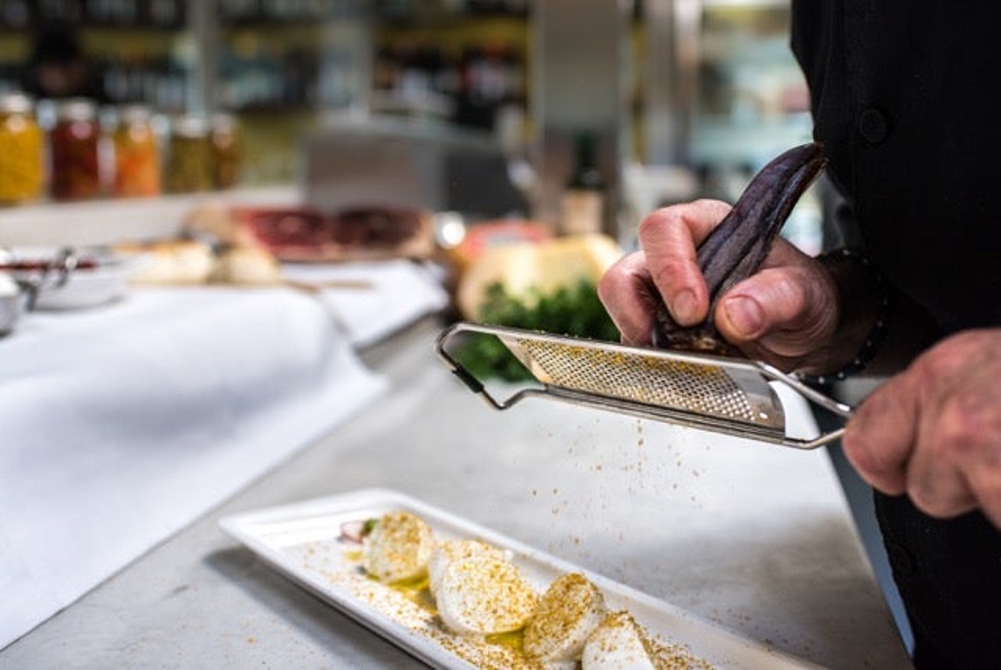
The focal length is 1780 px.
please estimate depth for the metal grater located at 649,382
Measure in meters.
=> Looks like 0.77 meters.
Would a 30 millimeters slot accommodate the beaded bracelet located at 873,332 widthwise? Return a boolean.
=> False
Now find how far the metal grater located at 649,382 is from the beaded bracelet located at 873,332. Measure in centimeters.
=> That's roughly 18 centimeters.
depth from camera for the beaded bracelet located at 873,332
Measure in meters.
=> The beaded bracelet located at 873,332 sits about 0.90 meters away.
